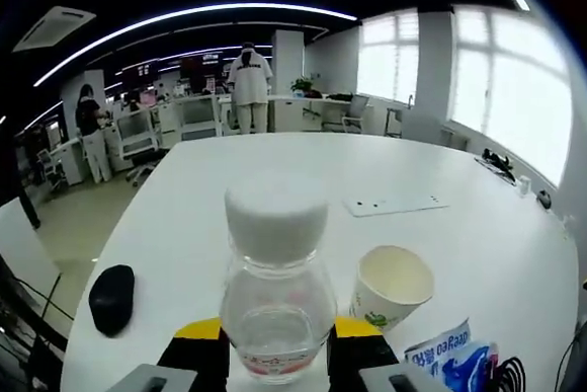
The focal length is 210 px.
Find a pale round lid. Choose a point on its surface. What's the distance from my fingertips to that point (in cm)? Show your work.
Where the fingertips would meet: pixel (273, 308), depth ≈ 12.4 cm
Pale round lid: pixel (276, 211), depth ≈ 5.9 cm
Ahead = object depth − fingertip depth = 5.9 − 12.4 = -6.5 cm
Right of the fingertips ≈ 0.2 cm
Down from the fingertips ≈ -5.4 cm
Straight-line distance = √(ahead² + right² + down²) = √((-6.5)² + 0.2² + (-5.4)²) = 8.5 cm
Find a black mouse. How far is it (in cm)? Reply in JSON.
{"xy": [112, 290], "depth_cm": 19.3}
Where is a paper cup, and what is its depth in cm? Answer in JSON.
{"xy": [394, 285], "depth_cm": 15.4}
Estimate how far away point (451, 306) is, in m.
0.197
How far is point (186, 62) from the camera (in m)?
2.037
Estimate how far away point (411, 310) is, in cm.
13.4
